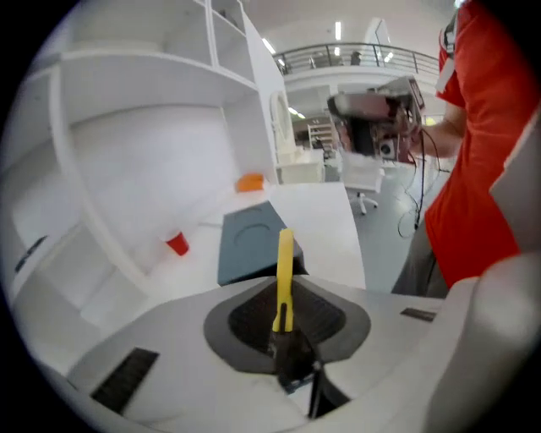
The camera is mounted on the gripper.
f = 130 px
how far behind point <155, 207>, depth-wise, is point <366, 236>?
83.6 centimetres.

Need depth of point <195, 198> from the camera.
49.9 centimetres.

Can you tell how far point <220, 167> is from the camera?
61.4 centimetres.

Determine whether point <355, 238> or point <297, 133> is closer to the camera.
Point <355, 238>.

Distance from camera to point <211, 150>: does it exceed 30 centimetres?
Yep.

